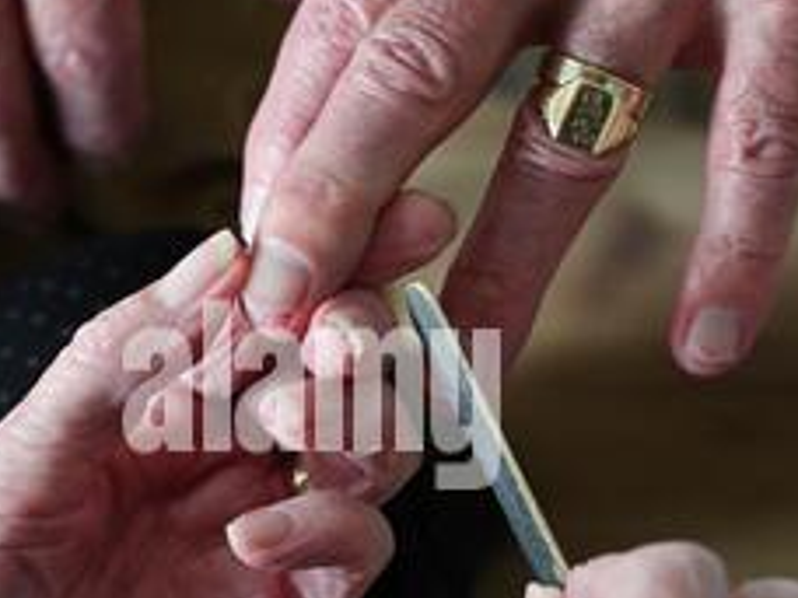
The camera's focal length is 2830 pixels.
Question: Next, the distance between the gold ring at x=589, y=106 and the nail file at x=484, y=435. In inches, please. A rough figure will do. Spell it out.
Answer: Three inches

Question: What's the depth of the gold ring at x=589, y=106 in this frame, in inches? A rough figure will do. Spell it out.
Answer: Twenty-three inches

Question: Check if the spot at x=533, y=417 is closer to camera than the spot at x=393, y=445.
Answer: No

